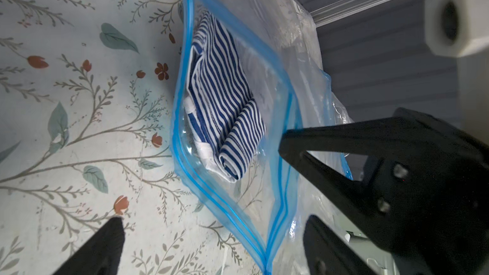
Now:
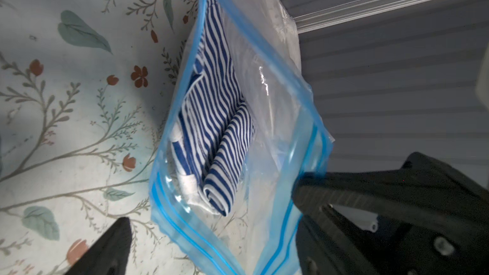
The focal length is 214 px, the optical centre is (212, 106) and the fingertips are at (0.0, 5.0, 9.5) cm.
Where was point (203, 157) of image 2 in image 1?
[218, 132]
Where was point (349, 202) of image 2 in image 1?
[323, 146]
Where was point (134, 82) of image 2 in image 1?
[157, 76]
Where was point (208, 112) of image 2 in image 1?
[221, 95]
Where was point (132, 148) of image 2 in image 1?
[158, 128]
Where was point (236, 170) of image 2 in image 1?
[250, 146]
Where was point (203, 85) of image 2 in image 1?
[215, 73]
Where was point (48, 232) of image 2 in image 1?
[100, 186]
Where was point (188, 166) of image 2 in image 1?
[203, 135]
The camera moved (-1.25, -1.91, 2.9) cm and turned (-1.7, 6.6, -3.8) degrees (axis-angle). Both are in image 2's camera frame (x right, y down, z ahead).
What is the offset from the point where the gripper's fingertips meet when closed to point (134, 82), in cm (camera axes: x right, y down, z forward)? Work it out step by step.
Match in image 1: (157, 76)
Lens distortion: small
Corrected for the turn = (157, 76) rotated by (1.7, -6.6, 3.8) degrees = (132, 64)
Shift in y = 64 − 82 = -18 px
Pixels from centre = 64 − 106 = -42 px
Depth = (focal length × move down − pixels from centre × move ahead) ÷ shift = (214 × (-1.91) − (-42) × 2.9) ÷ (-18) = (-408.74 − (-121.8)) ÷ (-18) = -286.94 ÷ (-18) = 15.9 cm
Right of the camera = (x − centre x) × depth ÷ focal length = (134 − 212) × 15.9 ÷ 214 = -5.8 cm
Down from the camera = (y − centre y) × depth ÷ focal length = (82 − 106) × 15.9 ÷ 214 = -1.8 cm
Offset = (right, down, depth) − fingertips = (-5.8, -1.8, 15.9) − (0.0, 5.0, 9.5) = (-5.8, -6.8, 6.4) cm
Would closing now pinch that exact spot? no
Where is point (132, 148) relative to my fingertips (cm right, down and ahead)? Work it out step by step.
Match in image 1: (158, 128)
Lens distortion: small
Corrected for the turn = (158, 128) rotated by (1.7, -6.6, 3.8) degrees = (130, 118)
Shift in y = 118 − 148 = -30 px
Pixels from centre = 118 − 106 = 12 px
Depth = (focal length × move down − pixels from centre × move ahead) ÷ shift = (214 × (-1.91) − 12 × 2.9) ÷ (-30) = (-408.74 − 34.8) ÷ (-30) = -443.54 ÷ (-30) = 14.8 cm
Right of the camera ≈ -5.6 cm
Down from the camera ≈ 2.7 cm
Offset = (right, down, depth) − fingertips = (-5.6, 2.7, 14.8) − (0.0, 5.0, 9.5) = (-5.6, -2.3, 5.3) cm
Would closing now pinch that exact spot? no
